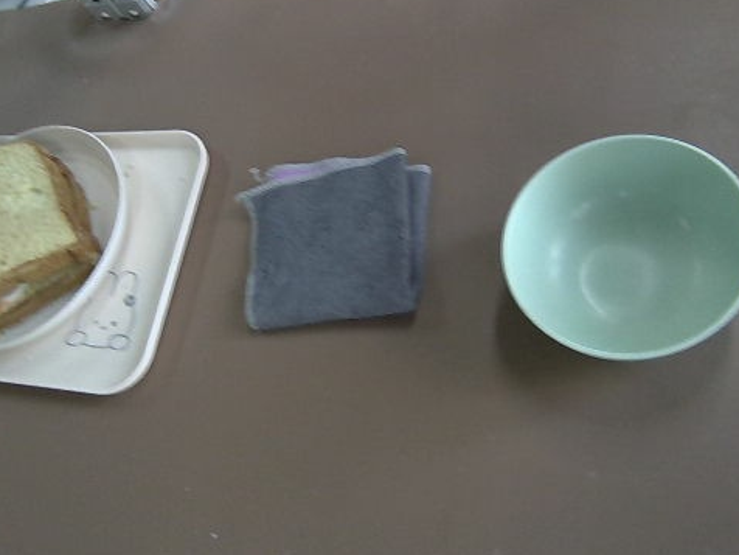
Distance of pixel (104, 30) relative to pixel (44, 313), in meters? 0.283 m
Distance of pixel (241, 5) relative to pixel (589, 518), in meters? 0.503 m
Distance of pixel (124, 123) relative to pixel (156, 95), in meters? 0.037 m
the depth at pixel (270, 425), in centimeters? 48.3 cm
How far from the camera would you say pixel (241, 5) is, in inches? 25.1 in
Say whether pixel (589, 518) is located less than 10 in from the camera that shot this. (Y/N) N
